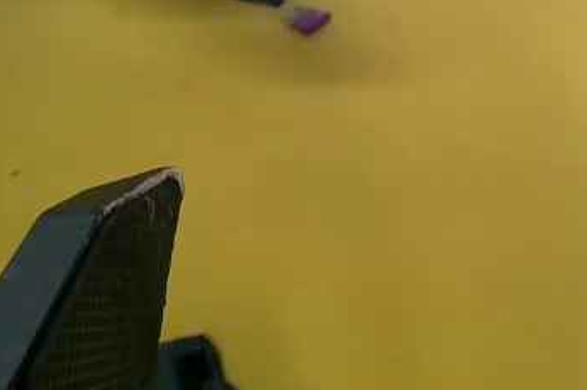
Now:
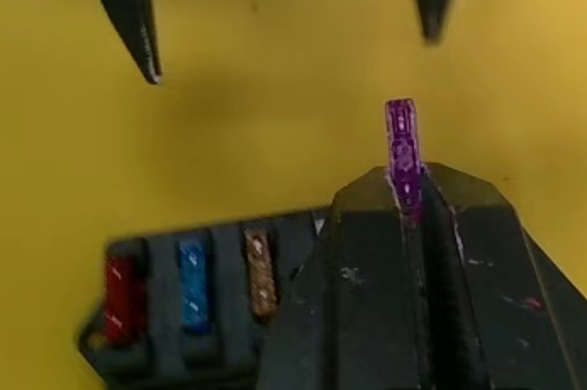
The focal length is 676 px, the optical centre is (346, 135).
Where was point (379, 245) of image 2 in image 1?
on the gripper
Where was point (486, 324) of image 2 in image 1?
on the gripper
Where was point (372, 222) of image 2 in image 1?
on the gripper
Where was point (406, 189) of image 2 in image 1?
on the gripper
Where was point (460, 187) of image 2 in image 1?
on the gripper
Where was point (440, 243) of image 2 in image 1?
on the gripper
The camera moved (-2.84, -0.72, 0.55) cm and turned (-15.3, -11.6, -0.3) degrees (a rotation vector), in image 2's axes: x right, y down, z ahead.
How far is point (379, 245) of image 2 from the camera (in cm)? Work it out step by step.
In image 1: it moves with the camera, so can't triangulate
Estimated depth ≈ 7.2 cm
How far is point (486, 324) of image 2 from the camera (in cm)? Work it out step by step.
In image 1: it moves with the camera, so can't triangulate
Estimated depth ≈ 6.3 cm
